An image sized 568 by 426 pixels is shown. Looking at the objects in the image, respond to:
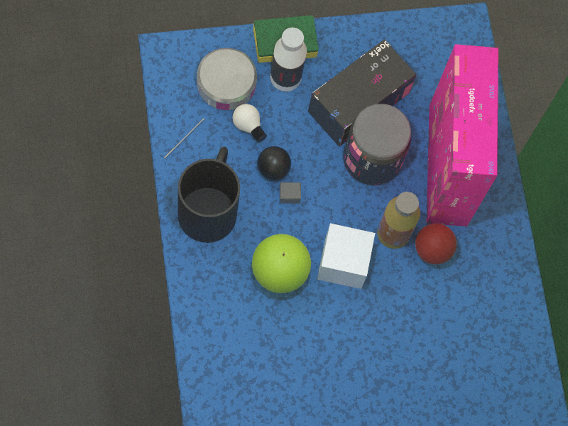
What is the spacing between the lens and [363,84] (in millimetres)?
2056

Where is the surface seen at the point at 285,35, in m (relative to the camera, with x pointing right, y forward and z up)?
(0.002, 2.002, 0.241)

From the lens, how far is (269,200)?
6.765ft

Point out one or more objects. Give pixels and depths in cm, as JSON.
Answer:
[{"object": "block", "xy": [290, 192], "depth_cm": 204.6}, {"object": "box", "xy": [361, 89], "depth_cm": 205.3}]

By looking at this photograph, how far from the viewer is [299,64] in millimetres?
2042

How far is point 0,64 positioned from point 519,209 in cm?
122.7

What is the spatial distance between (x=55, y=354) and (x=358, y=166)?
2.989 feet

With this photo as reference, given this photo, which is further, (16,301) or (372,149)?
(16,301)

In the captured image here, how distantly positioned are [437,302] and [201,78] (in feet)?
1.496

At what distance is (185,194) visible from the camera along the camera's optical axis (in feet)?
6.679

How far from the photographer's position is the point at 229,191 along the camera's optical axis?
2028 mm

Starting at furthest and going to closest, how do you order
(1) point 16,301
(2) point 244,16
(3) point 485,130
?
(2) point 244,16, (1) point 16,301, (3) point 485,130

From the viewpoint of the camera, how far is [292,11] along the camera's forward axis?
116.80 inches

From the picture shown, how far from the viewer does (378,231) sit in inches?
80.68

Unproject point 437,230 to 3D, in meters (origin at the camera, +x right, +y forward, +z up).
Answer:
(0.208, 2.008, -0.024)

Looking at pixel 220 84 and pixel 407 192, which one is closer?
pixel 407 192

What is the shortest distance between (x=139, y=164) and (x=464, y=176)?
1.079 m

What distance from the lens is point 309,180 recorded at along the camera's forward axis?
2076 millimetres
